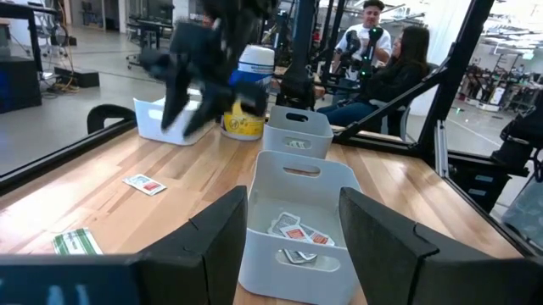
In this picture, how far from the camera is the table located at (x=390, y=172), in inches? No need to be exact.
around 25 in

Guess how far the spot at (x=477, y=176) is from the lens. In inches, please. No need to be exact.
around 30 in

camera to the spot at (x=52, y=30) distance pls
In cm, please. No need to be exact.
around 353 cm

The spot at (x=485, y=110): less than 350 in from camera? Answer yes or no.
yes

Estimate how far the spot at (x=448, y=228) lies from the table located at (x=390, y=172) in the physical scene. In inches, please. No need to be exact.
around 8 in

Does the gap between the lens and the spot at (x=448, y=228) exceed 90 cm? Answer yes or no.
no

